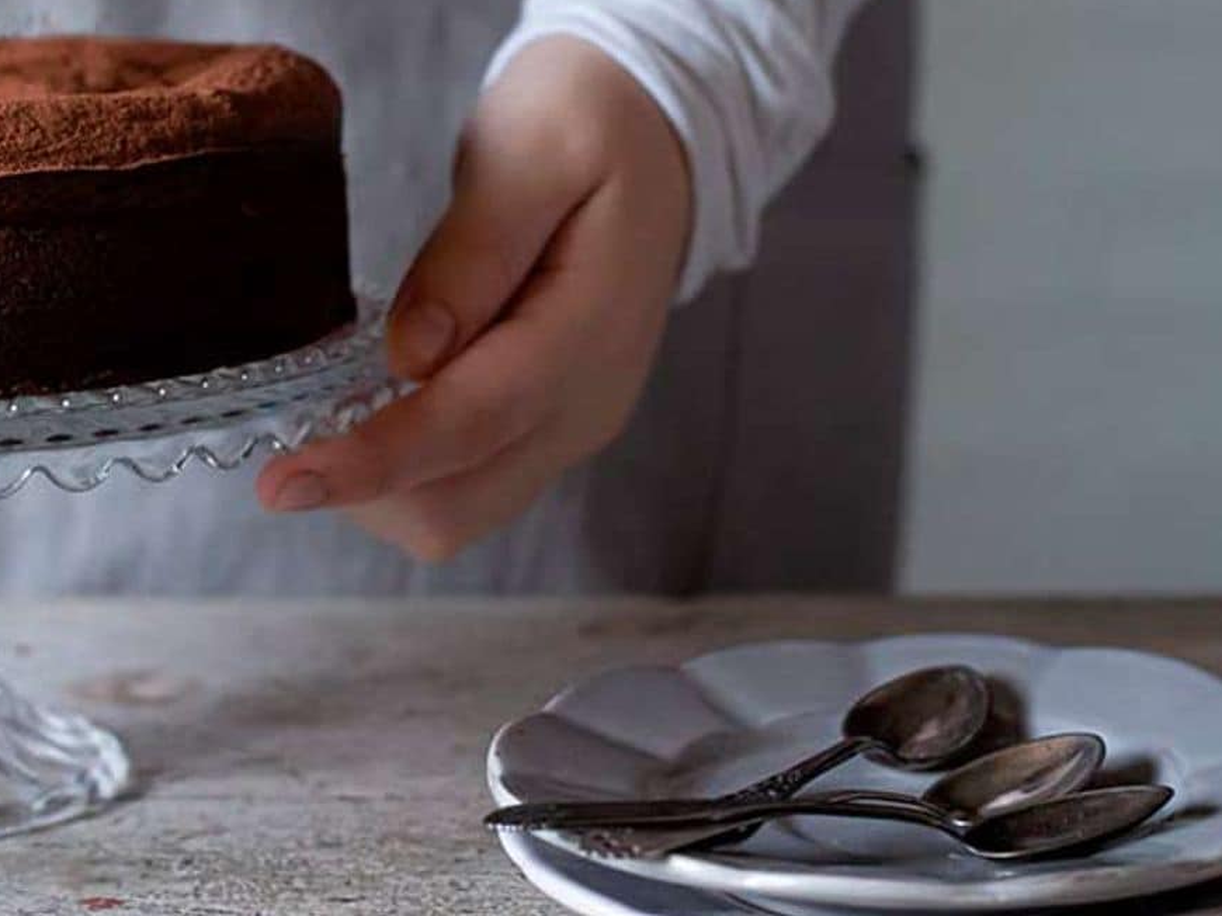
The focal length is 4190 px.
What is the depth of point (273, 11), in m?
1.34
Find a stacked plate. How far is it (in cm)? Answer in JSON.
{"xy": [828, 863], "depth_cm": 93.3}
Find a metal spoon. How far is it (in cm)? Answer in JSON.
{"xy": [881, 807], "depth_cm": 95.4}
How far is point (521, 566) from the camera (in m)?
1.41
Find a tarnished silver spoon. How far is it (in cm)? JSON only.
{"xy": [945, 793], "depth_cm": 96.6}
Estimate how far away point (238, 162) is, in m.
1.03
